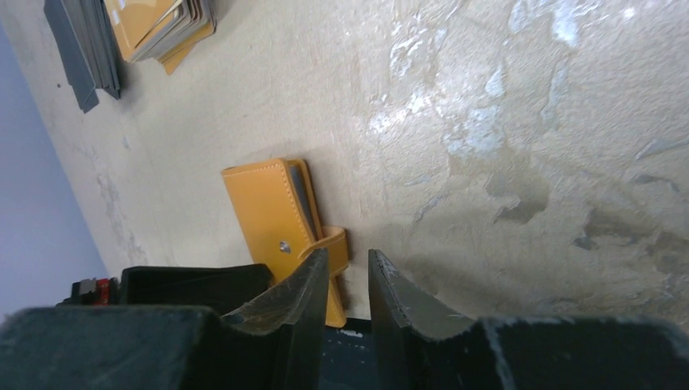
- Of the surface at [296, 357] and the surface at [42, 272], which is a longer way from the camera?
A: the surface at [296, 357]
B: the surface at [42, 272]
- B
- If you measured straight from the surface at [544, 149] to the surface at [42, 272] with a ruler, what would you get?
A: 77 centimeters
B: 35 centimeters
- A
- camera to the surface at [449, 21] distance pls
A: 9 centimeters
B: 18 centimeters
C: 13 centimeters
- C
